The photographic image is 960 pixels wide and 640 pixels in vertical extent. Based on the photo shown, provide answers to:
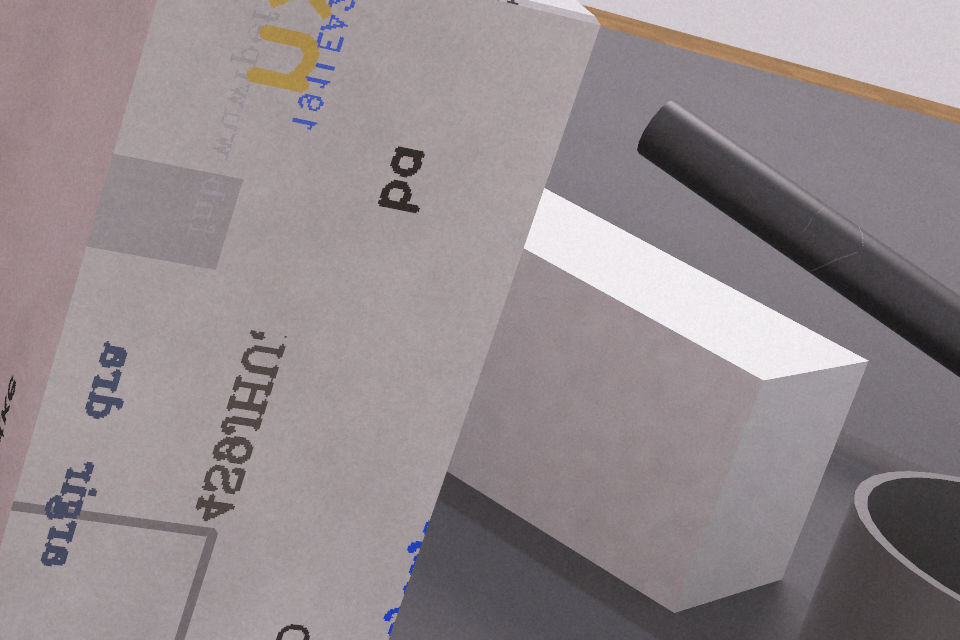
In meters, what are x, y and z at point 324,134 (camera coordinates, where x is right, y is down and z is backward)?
(-0.020, -0.024, -0.328)

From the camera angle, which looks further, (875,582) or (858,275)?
(858,275)

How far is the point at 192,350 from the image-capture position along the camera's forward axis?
0.335m

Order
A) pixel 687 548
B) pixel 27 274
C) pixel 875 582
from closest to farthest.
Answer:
pixel 27 274, pixel 875 582, pixel 687 548

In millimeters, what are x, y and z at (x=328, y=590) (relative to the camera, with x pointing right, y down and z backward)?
(-21, 38, -357)

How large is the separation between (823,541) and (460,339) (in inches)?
16.51

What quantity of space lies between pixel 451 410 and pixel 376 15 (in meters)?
0.059

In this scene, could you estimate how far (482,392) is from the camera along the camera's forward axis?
0.697 metres

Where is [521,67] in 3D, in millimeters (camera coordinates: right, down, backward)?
(5, -33, -334)

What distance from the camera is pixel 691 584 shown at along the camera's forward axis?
666 mm

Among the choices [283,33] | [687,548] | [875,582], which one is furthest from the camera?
[687,548]

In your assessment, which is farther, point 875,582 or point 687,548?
point 687,548

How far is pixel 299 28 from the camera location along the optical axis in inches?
12.64

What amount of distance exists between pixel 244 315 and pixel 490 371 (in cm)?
36.2

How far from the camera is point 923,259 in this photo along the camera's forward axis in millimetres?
1105

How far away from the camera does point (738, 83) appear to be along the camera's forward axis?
1.331 meters

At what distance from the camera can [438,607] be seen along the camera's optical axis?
62.3cm

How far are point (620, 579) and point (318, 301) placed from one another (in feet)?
1.146

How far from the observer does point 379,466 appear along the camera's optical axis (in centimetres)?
35.1

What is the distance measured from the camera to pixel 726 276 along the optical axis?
3.217 feet

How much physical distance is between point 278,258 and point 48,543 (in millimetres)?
49

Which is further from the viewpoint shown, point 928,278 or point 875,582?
point 928,278
